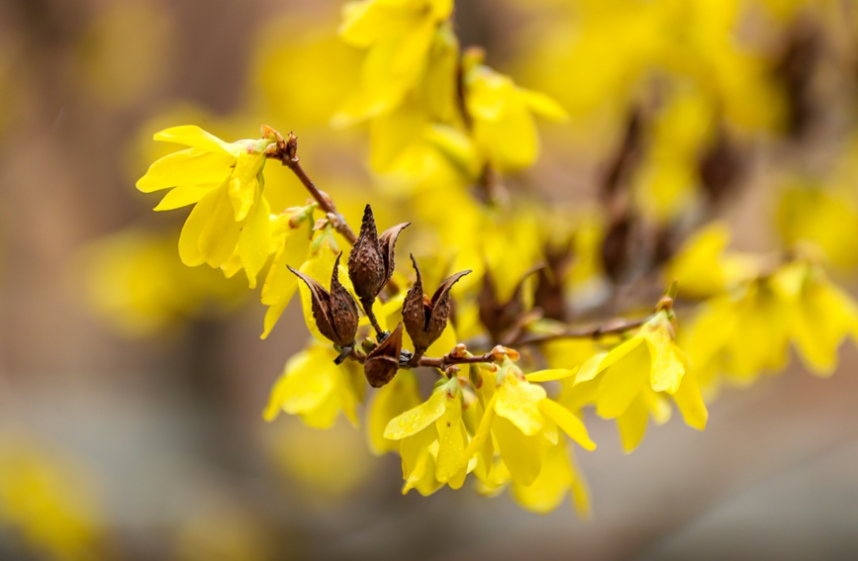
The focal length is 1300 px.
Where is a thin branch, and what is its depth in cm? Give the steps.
Pixel: (586, 331)
Endpoints: (514, 343), (651, 318)
Size in pixels = sqrt((651 - 514)**2 + (343 - 318)**2) = 139 px
Actual size ~ 2.2 cm
Depth = focal length * actual size / size in pixels = 1300 * 2.2 / 139 = 20.6 cm
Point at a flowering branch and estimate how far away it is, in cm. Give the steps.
Pixel: (294, 165)
Endpoints: (264, 125), (354, 241)
Size in pixels = sqrt((354 - 264)**2 + (241 - 125)**2) = 147 px
Actual size ~ 2.1 cm
Depth = focal length * actual size / size in pixels = 1300 * 2.1 / 147 = 18.6 cm
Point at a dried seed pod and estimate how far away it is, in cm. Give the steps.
Pixel: (428, 311)
Endpoints: (415, 355), (448, 277)
Size in pixels = sqrt((448 - 415)**2 + (355 - 277)**2) = 85 px
Actual size ~ 1.2 cm
Depth = focal length * actual size / size in pixels = 1300 * 1.2 / 85 = 18.4 cm
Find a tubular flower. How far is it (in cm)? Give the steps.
Pixel: (216, 197)
Endpoints: (178, 128), (255, 284)
Size in pixels = sqrt((255 - 178)**2 + (284 - 128)**2) = 174 px
Actual size ~ 2.4 cm
Depth = focal length * actual size / size in pixels = 1300 * 2.4 / 174 = 17.9 cm
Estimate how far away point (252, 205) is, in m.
0.179
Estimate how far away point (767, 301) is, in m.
0.233
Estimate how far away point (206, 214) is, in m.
0.180
